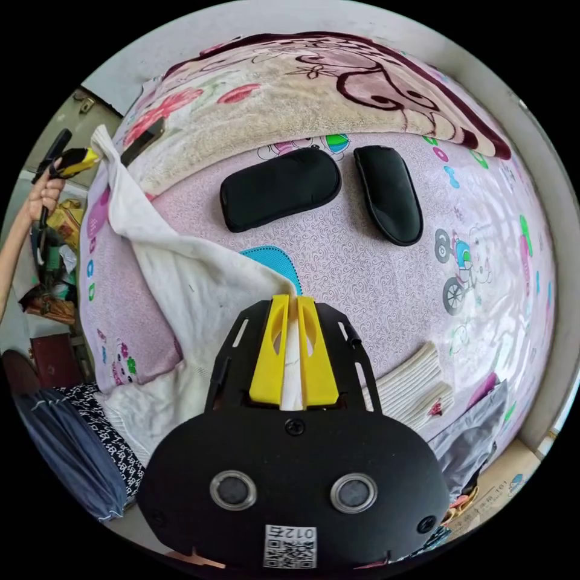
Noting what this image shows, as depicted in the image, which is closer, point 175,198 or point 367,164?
point 367,164

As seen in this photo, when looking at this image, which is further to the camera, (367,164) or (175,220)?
(175,220)

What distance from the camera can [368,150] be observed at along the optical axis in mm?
203

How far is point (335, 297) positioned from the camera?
24.4cm

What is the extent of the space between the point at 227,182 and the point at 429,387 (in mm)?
485

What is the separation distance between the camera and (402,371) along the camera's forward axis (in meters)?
0.226

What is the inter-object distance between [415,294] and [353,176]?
22.3cm

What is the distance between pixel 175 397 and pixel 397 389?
40.7 cm

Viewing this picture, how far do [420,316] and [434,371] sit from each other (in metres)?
0.109

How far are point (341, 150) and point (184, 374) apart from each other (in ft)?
1.619

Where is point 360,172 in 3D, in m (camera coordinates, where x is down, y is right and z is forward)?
(-0.193, 0.110, 0.214)

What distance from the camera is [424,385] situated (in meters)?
0.221

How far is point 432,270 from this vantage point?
0.232 metres

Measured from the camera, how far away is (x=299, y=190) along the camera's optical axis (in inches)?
8.26

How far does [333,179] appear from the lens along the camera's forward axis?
207 mm

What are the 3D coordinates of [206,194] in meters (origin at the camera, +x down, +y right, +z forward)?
(-0.180, -0.153, 0.253)

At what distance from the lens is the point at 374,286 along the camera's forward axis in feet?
0.787

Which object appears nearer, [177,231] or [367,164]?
[367,164]

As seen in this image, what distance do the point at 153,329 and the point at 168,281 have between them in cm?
11.1

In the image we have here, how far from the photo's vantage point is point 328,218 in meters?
0.241

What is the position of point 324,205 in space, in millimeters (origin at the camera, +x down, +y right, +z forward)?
(-130, 48, 223)
